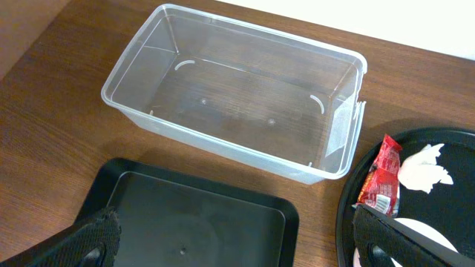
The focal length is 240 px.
**What forward advance puts the fingertips level with the shallow black tray at (194,216), in inches? No need to be exact.**
7 in.

**Say whether the arm needs to shift left or right to align with the shallow black tray at (194,216).**
Left.

